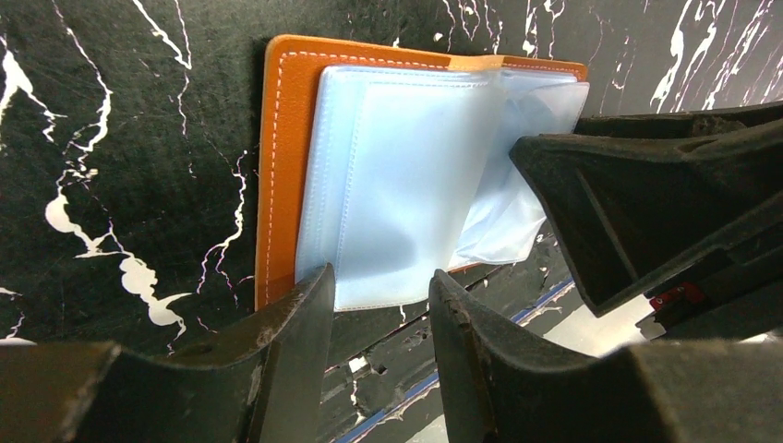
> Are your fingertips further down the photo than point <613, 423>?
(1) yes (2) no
2
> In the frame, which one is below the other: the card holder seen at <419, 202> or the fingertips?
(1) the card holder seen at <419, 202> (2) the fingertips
2
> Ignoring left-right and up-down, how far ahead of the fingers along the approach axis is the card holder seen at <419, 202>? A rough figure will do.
1 inch
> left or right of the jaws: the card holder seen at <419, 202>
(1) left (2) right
2
